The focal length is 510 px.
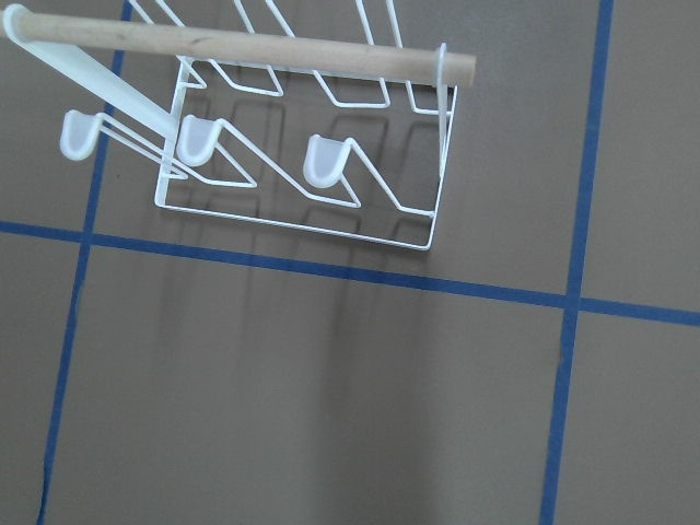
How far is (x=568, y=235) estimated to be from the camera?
0.370 metres

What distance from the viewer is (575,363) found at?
363 mm

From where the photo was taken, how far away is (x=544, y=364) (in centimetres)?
36.7

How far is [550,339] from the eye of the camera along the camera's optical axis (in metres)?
0.367

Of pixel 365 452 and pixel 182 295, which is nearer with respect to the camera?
pixel 365 452

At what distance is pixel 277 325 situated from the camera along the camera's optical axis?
403mm

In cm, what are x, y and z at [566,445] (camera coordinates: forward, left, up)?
(36.1, -15.3, -13.2)

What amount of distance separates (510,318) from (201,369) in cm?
24.6

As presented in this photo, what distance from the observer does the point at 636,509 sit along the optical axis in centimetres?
35.0

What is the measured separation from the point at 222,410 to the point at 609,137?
363mm

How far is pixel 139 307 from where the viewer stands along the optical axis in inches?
16.72

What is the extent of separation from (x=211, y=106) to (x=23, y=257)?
0.216 metres

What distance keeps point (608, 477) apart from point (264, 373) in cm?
26.2

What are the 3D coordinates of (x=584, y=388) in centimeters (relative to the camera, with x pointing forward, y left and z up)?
(36.1, -16.7, -9.2)

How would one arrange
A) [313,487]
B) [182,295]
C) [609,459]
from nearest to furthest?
[609,459]
[313,487]
[182,295]

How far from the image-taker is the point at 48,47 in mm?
276

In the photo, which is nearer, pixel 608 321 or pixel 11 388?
pixel 608 321

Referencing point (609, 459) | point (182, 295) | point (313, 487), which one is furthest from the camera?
point (182, 295)

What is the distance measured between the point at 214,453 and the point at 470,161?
1.001 ft

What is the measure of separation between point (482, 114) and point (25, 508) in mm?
499

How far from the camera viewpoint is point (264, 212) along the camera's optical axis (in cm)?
40.9

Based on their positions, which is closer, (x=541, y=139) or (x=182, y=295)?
(x=541, y=139)

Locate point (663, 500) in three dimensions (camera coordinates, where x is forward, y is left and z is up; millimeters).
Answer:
(347, -216, -166)
